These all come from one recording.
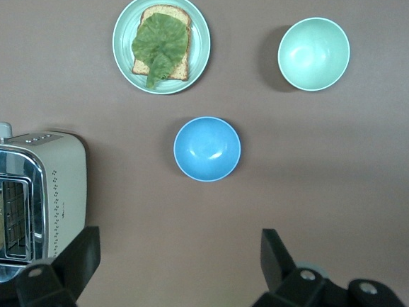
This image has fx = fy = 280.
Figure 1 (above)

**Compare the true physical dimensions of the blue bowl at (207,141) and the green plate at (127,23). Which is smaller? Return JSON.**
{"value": "blue bowl"}

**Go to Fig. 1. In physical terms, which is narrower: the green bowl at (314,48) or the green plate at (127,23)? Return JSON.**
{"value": "green bowl"}

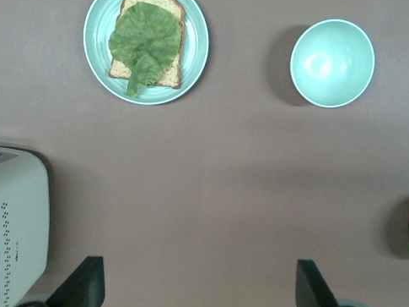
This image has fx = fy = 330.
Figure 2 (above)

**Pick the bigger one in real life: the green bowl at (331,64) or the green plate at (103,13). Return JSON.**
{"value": "green plate"}

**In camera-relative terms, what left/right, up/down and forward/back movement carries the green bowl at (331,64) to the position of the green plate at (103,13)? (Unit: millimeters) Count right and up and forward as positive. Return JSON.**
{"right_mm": -380, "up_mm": 73, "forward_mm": -34}

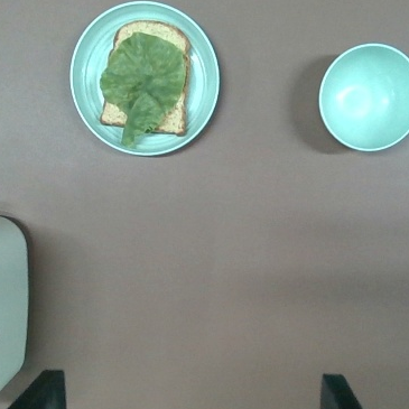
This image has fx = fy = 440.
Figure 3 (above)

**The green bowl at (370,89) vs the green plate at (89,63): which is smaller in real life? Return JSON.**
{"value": "green bowl"}

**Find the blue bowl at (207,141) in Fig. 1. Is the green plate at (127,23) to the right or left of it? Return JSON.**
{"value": "left"}

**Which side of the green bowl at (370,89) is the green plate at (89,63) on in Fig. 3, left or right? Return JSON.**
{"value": "left"}

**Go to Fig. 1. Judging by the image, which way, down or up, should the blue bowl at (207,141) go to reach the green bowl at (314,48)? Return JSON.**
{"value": "up"}

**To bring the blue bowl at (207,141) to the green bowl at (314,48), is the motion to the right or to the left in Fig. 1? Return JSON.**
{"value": "right"}

